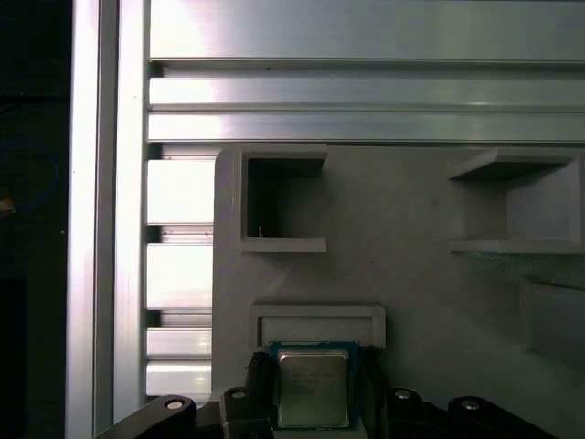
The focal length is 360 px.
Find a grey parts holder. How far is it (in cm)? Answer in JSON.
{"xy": [525, 192], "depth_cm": 15.3}
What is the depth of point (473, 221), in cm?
16.7
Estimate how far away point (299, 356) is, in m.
0.148
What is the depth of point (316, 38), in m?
0.176
